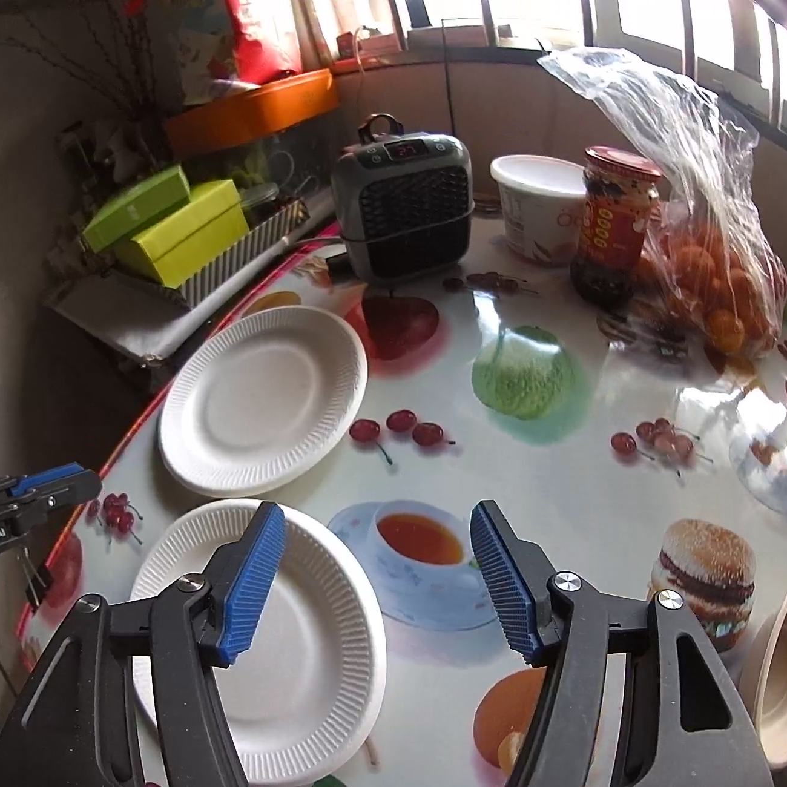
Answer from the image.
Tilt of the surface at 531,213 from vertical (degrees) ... 8 deg
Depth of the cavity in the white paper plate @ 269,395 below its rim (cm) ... 1.4 cm
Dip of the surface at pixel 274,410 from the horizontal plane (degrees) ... 2 deg
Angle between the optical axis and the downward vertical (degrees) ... 39 deg
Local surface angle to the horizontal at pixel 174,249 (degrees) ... 88 deg
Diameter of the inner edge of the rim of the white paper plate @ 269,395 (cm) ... 16.0 cm
